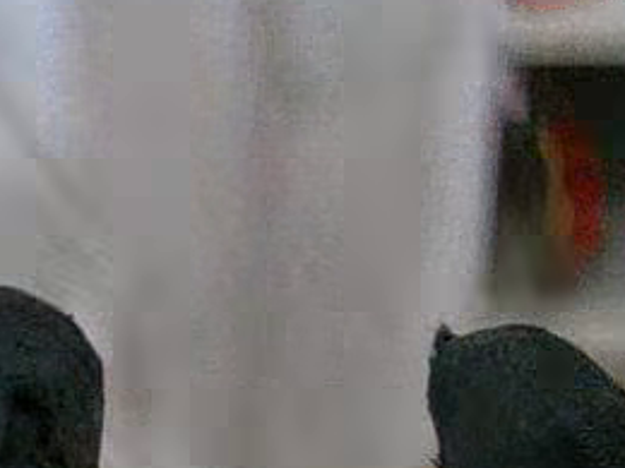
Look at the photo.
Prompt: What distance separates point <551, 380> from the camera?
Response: The camera is 8.6 centimetres from point <551, 380>.

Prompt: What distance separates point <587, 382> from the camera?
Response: The camera is 8.6 centimetres from point <587, 382>.

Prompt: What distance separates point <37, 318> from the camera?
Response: The camera is 8.9 centimetres from point <37, 318>.

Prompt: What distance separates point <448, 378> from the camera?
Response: The camera is 10.1 centimetres from point <448, 378>.

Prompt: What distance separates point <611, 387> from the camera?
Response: The camera is 8.7 centimetres from point <611, 387>.

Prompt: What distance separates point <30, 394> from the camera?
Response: The camera is 7.6 centimetres from point <30, 394>.

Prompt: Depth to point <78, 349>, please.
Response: It's 9.0 centimetres away.

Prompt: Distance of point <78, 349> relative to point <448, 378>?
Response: Best guess: 3.8 centimetres.

